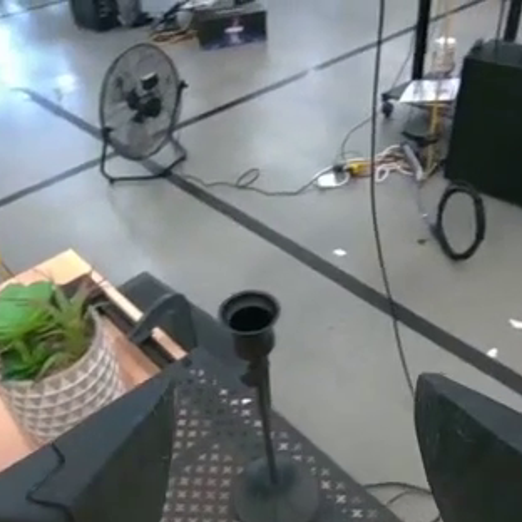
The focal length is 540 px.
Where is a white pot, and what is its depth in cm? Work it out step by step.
Pixel: (49, 402)
Edges: (4, 399), (112, 350)
Size in pixels = √((112 − 4)² + (399 − 350)²) = 119 px
Actual size ≈ 12.2 cm
Distance from the camera = focal length × actual size ÷ size in pixels = 540 × 12.2 ÷ 119 = 55.4 cm
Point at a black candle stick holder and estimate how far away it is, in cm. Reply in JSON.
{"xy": [273, 492], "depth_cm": 41.4}
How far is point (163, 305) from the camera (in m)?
0.750
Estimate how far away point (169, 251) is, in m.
2.334
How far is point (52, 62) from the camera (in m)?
4.166
